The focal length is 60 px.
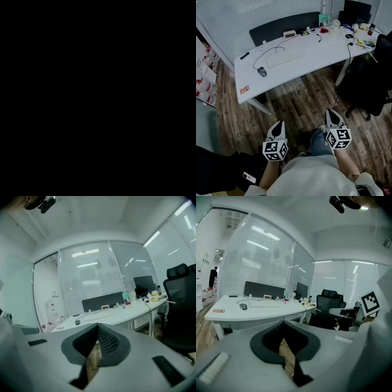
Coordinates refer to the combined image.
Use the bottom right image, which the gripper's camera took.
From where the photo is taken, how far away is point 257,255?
2.400 ft

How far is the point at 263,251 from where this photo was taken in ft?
2.622

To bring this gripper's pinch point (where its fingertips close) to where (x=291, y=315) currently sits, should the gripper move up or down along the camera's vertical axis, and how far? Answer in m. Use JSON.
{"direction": "down", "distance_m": 0.201}

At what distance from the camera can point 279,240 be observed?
0.970m

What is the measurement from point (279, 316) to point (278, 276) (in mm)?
870

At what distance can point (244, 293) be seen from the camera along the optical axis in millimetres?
663

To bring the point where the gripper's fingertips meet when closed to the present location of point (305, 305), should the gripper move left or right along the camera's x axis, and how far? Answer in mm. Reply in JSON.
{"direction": "right", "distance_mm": 227}

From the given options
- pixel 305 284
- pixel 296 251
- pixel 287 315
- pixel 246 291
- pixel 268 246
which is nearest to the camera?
pixel 287 315

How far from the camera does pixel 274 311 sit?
554 millimetres

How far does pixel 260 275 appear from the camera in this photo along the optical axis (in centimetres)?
85.7

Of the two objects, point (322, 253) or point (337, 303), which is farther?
point (322, 253)

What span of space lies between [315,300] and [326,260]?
65.33 inches

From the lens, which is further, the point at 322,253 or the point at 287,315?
the point at 322,253

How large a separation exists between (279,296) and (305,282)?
113.8cm

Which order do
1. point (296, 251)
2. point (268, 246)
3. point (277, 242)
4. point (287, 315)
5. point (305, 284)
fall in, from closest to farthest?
point (287, 315), point (268, 246), point (277, 242), point (296, 251), point (305, 284)

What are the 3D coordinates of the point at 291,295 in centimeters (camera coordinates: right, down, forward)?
(-6.4, 3.5, 149.9)

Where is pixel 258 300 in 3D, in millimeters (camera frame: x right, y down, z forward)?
(-528, 91, 751)

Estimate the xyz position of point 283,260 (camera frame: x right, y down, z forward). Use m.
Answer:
(-0.222, -0.756, 1.153)

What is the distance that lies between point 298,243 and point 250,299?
74.05 inches

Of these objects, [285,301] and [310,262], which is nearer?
[285,301]

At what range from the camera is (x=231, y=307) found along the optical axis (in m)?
0.319

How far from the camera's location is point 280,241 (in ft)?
3.256

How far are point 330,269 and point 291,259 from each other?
1.627m

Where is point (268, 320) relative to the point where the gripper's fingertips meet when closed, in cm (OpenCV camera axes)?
(-20.7, 18.0, 33.3)

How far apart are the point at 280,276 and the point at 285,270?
0.671 ft

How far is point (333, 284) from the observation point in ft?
6.386

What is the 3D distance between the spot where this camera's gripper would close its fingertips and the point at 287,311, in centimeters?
55.1
